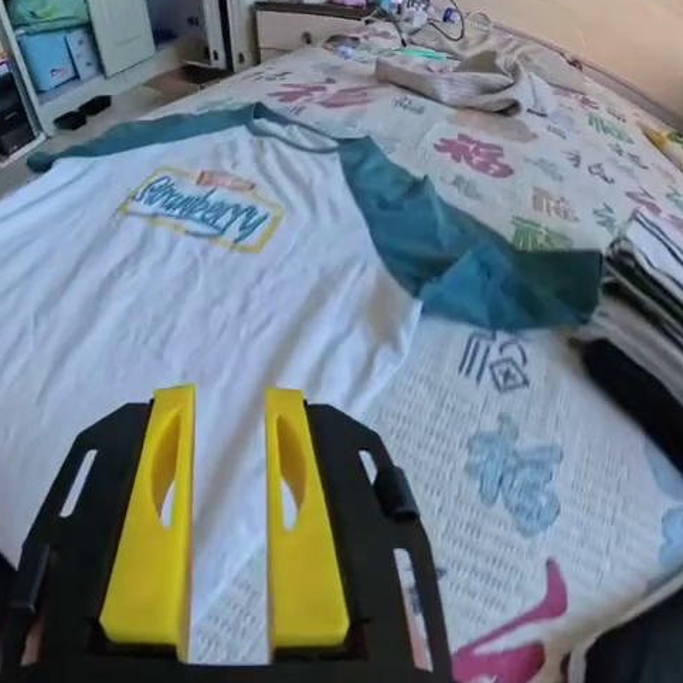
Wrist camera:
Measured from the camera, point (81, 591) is 48 mm away.
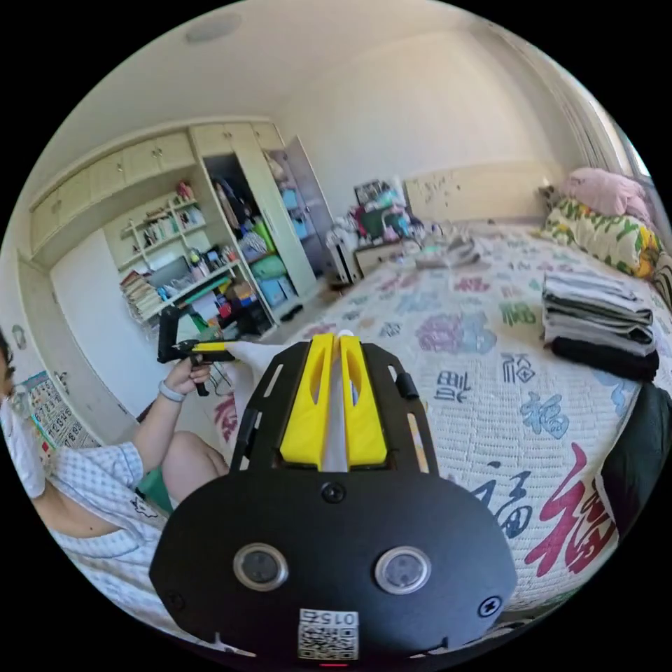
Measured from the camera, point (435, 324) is 396 mm away.
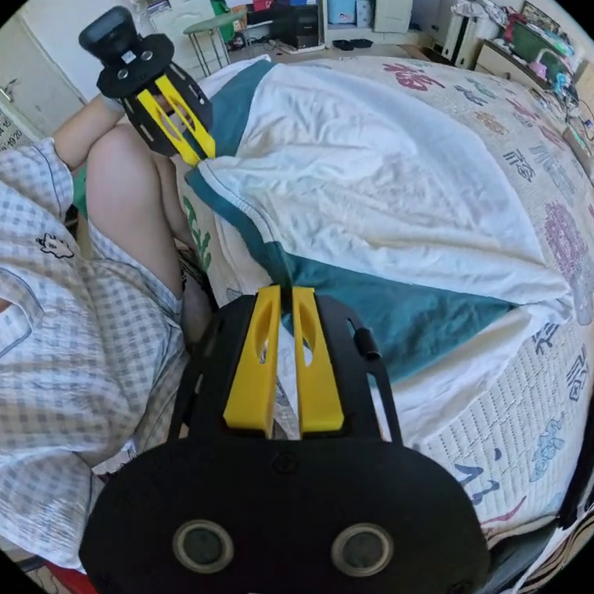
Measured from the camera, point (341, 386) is 68 mm away.
